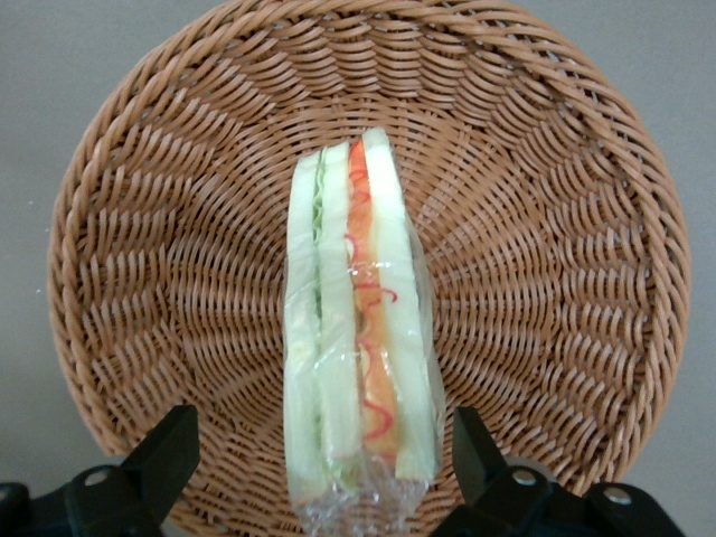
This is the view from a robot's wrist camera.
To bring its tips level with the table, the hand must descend ten centimetres.
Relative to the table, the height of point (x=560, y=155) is four centimetres.
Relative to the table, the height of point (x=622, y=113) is six centimetres.
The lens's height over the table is twenty-five centimetres.
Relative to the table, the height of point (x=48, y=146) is zero centimetres.
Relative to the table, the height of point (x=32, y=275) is zero centimetres.
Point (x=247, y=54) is five centimetres above the table.
